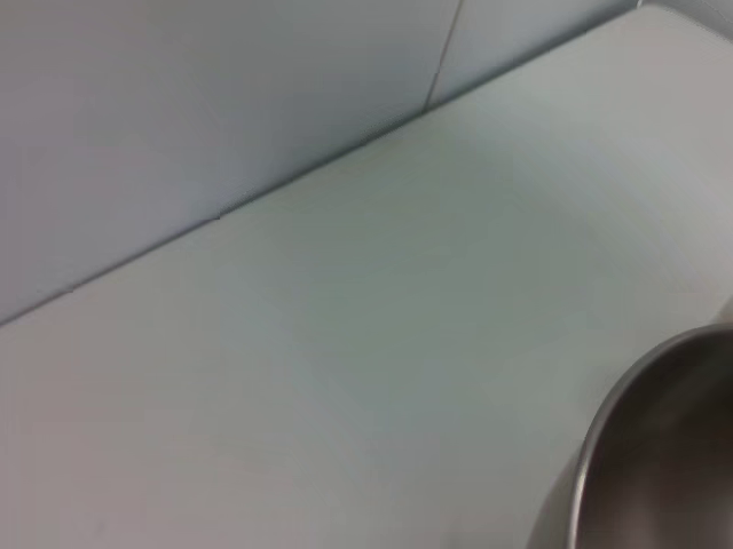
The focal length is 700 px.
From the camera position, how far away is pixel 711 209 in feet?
1.604

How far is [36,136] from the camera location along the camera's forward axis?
0.886ft

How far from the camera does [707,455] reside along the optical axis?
304mm

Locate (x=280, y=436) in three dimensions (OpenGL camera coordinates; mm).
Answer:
(-35, -72, -314)

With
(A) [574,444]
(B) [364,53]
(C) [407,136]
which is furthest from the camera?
(C) [407,136]

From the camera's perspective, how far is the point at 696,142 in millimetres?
545

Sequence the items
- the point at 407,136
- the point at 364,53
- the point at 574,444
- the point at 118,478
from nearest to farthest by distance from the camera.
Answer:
the point at 118,478, the point at 574,444, the point at 364,53, the point at 407,136

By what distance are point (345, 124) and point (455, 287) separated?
5.01 inches

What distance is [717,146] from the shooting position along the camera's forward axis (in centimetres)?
54.7

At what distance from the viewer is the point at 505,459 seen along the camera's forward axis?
32.8 centimetres

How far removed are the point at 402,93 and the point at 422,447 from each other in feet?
0.818

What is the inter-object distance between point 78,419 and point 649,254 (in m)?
0.345

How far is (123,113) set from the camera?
0.966 feet

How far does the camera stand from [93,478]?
28.6 centimetres

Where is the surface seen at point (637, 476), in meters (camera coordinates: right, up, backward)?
(0.119, -0.085, -0.302)

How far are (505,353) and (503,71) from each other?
0.960 feet

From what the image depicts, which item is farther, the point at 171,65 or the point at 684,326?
the point at 684,326

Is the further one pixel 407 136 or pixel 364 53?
pixel 407 136

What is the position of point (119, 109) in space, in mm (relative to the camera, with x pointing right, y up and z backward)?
(-99, 70, -292)

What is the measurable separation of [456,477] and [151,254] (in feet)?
0.628

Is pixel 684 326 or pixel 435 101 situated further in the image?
pixel 435 101

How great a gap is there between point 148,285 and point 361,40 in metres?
0.177

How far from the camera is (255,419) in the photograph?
1.042 ft
